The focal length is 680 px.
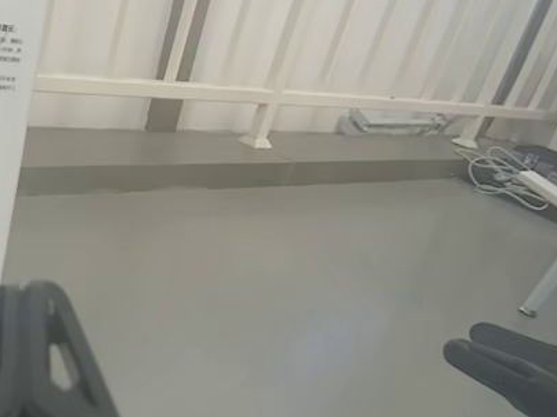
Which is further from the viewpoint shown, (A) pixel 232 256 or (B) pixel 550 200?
(B) pixel 550 200

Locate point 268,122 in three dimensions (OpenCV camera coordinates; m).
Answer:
(-0.027, -0.220, 1.824)

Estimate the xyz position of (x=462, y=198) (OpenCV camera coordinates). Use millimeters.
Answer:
(504, -34, 2270)

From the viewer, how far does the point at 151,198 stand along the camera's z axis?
1576 millimetres

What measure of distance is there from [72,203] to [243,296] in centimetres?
42.0

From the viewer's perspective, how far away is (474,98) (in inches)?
90.05

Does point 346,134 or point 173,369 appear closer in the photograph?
point 173,369

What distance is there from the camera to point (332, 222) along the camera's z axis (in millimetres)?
1742

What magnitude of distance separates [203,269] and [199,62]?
0.553m

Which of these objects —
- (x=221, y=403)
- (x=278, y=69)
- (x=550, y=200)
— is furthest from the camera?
(x=550, y=200)

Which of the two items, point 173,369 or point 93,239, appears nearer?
point 173,369

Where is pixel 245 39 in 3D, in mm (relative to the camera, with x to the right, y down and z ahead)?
(-75, -398, 1661)

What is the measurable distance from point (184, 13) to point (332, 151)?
1.952 ft

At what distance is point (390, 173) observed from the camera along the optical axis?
6.931 ft

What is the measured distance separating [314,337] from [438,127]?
3.886 feet

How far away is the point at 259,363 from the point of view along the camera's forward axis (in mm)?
1093

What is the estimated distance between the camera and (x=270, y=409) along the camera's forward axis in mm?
997

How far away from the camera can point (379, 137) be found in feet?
6.900

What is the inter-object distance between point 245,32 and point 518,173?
954 millimetres

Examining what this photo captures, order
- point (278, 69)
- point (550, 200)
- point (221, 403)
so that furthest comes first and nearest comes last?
point (550, 200)
point (278, 69)
point (221, 403)

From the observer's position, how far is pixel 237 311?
121.7 centimetres

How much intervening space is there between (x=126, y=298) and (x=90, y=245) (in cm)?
18.9

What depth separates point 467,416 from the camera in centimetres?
115.6
